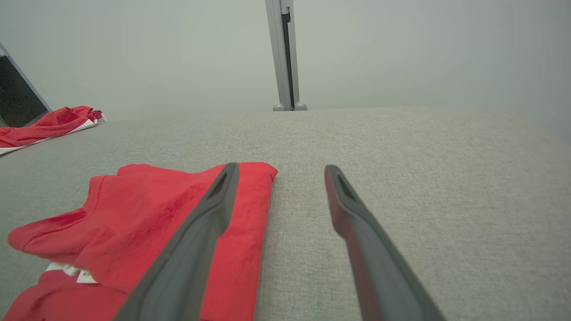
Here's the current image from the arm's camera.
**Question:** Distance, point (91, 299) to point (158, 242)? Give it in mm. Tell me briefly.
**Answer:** Best guess: 69mm.

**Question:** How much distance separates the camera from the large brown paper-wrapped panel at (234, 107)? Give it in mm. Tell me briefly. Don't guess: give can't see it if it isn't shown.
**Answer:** can't see it

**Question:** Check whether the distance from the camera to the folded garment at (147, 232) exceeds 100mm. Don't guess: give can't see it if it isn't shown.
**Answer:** yes

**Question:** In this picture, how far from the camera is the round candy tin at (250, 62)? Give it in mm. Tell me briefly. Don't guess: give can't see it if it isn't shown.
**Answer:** can't see it

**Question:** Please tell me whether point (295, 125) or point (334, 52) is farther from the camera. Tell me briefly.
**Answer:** That's point (334, 52).

